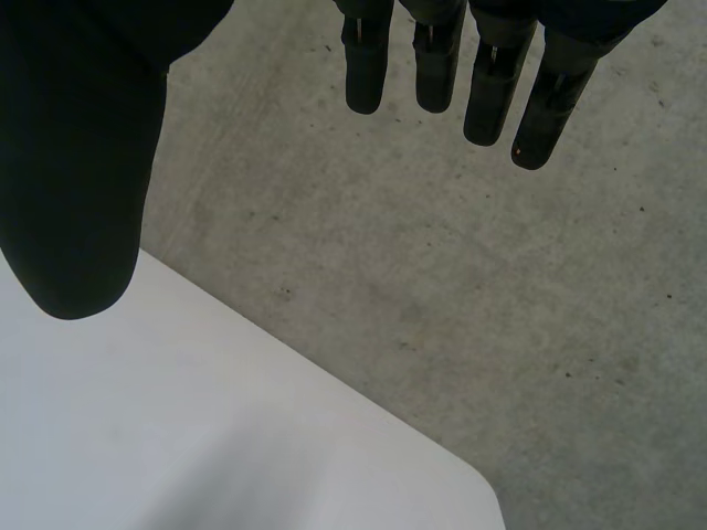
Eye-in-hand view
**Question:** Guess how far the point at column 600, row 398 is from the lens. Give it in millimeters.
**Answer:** 656 mm

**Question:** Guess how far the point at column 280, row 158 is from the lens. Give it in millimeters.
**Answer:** 673 mm

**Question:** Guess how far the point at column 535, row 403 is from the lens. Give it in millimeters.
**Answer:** 672 mm

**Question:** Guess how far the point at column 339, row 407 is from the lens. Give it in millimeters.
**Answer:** 626 mm

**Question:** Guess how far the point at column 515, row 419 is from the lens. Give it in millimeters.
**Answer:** 680 mm

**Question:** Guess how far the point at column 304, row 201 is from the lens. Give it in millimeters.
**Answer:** 677 mm

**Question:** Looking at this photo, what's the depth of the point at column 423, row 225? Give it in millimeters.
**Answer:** 656 mm

